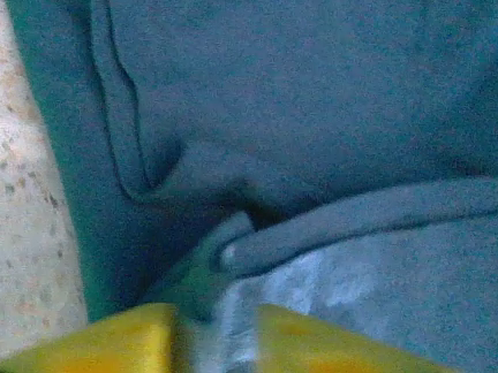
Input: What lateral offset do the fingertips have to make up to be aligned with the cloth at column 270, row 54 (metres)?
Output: right: 0.021 metres
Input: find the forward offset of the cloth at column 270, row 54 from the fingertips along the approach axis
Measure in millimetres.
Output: ~106 millimetres
